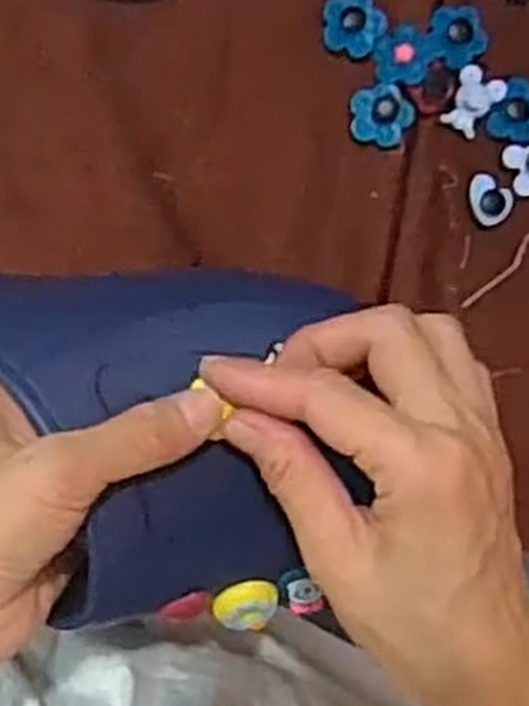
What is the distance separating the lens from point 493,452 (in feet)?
1.027

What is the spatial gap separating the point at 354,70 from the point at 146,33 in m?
0.086

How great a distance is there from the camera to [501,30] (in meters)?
0.456

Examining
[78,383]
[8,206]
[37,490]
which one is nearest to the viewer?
[37,490]

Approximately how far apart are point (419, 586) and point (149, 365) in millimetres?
111

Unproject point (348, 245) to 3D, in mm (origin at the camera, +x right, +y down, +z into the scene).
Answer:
(34, -44, 436)

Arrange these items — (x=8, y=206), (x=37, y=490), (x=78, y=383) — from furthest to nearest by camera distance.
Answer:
(x=8, y=206), (x=78, y=383), (x=37, y=490)

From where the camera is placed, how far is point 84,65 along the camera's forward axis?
42.3 centimetres

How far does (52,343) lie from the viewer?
335 millimetres

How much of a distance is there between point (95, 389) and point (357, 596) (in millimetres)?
105

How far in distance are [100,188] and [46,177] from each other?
0.071 ft

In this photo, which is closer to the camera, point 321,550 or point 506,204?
point 321,550

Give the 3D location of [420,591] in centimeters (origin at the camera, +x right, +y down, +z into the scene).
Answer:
(4.5, 6.9, 30.0)

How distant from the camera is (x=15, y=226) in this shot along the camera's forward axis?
1.357 feet

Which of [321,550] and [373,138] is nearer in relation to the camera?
[321,550]

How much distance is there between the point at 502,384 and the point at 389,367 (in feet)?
0.437

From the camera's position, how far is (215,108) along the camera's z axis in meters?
0.433

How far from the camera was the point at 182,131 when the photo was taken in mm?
429

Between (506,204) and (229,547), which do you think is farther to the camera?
(506,204)

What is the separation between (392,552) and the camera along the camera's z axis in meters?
0.301

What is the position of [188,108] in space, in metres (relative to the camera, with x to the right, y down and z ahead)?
(-0.031, -0.099, 0.431)

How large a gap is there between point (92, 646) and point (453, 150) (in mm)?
267

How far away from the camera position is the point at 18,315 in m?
0.341
